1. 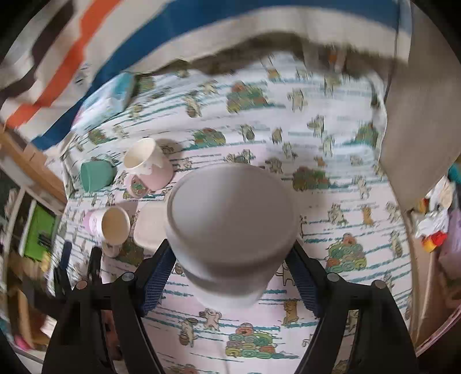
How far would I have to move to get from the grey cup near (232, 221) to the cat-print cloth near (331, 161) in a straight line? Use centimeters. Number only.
34.1
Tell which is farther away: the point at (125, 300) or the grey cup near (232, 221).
grey cup near (232, 221)
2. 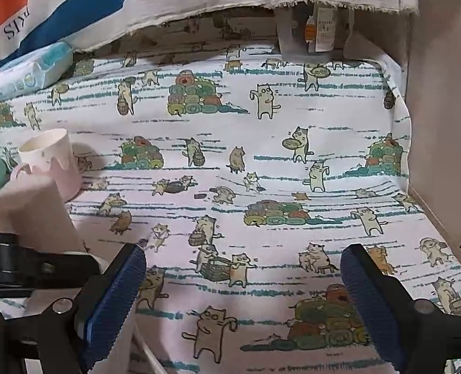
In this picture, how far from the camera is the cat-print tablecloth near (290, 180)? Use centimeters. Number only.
41.8
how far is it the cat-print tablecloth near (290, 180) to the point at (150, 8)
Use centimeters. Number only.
30.9
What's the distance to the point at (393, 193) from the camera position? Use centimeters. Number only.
35.5
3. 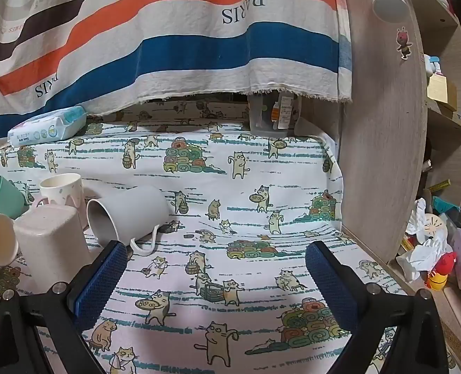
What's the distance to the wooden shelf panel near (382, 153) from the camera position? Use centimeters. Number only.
27.7
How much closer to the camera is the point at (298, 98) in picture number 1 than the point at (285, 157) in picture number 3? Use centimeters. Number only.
11.9
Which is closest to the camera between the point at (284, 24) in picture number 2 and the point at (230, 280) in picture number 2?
point at (230, 280) in picture number 2
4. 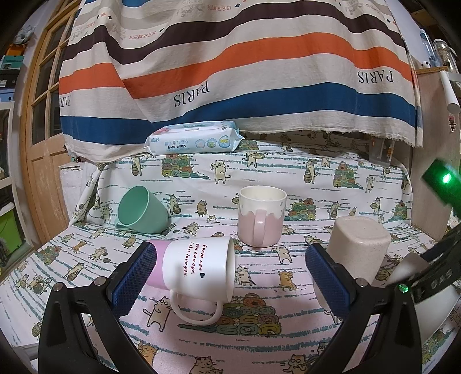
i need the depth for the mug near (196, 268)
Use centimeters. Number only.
16.0
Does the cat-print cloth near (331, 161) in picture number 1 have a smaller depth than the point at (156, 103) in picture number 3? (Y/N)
Y.
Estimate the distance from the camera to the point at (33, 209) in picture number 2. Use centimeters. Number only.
19.2
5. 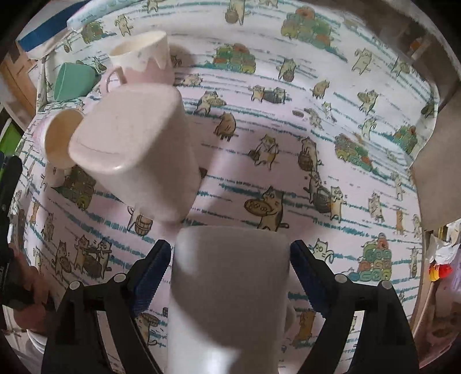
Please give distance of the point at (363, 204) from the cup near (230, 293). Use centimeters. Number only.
19.8
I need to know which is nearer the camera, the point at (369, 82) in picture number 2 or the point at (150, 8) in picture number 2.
point at (150, 8) in picture number 2
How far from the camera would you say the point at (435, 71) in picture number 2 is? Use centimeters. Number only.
26.1
